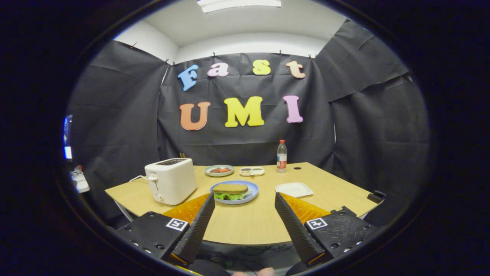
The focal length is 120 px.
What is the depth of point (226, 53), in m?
1.05
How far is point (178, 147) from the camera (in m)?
1.07
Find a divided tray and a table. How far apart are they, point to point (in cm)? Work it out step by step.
Divided tray: pixel (251, 170), depth ≈ 78.3 cm
Table: pixel (249, 224), depth ≈ 25.6 cm
Gap across the image ≈ 3.6 cm
Depth gap = 78.3 - 25.6 = 52.7 cm
Total distance = √(gap across the image² + depth gap²) = √(3.6² + 52.7²) = 52.8 cm
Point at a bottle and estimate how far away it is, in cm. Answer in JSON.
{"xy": [281, 156], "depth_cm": 72.6}
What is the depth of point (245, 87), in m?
1.09
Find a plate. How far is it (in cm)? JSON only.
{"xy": [250, 194], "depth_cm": 43.9}
